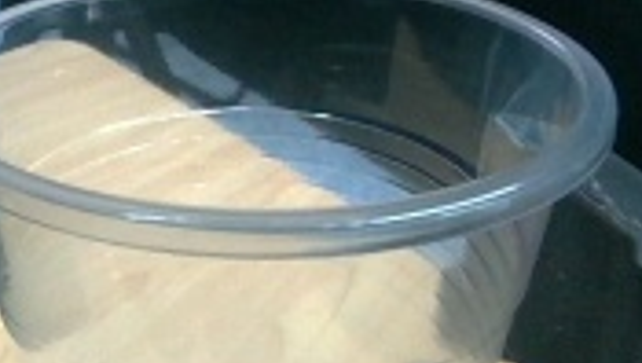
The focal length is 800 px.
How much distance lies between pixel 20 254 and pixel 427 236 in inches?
1.41

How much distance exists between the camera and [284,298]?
0.067 metres

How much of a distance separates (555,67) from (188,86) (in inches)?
2.44

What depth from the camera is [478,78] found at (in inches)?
4.26

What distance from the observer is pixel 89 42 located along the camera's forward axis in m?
0.115

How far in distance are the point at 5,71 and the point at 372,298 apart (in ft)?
0.186

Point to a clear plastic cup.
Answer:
[265, 254]

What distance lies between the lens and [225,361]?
0.232ft

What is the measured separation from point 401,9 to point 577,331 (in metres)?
0.051

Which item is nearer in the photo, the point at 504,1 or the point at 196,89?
the point at 196,89

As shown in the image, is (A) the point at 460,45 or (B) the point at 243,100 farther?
(B) the point at 243,100

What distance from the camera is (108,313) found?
0.069 m

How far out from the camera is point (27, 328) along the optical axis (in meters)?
0.077

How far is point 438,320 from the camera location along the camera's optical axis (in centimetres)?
7.5

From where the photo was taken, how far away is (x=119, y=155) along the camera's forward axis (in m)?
0.124

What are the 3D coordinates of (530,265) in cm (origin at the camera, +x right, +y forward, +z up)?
(2.0, 8.4, -0.8)

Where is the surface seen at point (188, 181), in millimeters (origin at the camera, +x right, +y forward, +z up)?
(-22, 133, 0)

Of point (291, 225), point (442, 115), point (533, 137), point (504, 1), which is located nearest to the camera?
point (291, 225)
